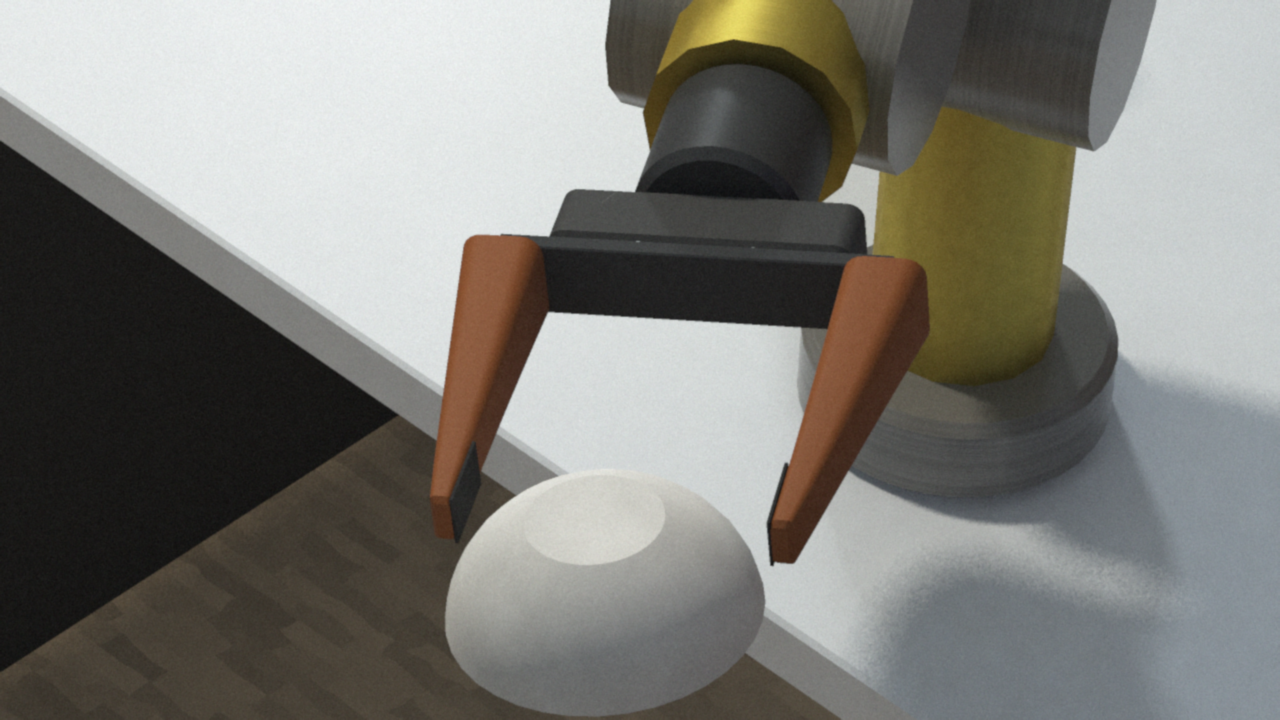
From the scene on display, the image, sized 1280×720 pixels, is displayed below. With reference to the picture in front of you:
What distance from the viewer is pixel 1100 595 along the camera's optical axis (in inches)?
60.11

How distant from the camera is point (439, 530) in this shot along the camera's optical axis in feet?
3.975

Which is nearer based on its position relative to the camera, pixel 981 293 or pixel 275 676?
pixel 981 293

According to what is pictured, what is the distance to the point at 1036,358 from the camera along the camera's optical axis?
156.1 cm

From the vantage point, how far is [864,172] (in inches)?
66.82

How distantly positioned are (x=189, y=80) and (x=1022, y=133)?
390mm

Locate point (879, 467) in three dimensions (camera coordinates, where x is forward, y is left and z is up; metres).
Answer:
(1.558, -0.084, -0.037)

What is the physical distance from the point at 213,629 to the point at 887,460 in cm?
105.5

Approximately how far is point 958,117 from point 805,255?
219mm

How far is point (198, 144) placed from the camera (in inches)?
66.84

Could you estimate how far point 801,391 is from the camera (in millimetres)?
1586

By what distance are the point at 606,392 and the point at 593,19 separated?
222mm

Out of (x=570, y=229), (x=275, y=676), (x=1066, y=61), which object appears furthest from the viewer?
(x=275, y=676)

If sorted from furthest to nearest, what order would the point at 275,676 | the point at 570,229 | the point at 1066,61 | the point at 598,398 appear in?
the point at 275,676 > the point at 598,398 > the point at 1066,61 > the point at 570,229

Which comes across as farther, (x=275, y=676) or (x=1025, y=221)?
(x=275, y=676)

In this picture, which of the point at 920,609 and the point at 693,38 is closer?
the point at 693,38

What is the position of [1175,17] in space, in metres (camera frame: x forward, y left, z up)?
(1.777, -0.213, 0.136)

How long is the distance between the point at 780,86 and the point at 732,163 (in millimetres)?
41

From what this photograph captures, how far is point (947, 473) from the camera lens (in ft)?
5.083

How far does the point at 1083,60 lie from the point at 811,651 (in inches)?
8.83

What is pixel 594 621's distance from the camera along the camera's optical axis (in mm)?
1159

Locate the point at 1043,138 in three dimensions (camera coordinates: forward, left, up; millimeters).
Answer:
(1477, -133, 73)

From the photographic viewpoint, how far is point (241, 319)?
2.525 meters
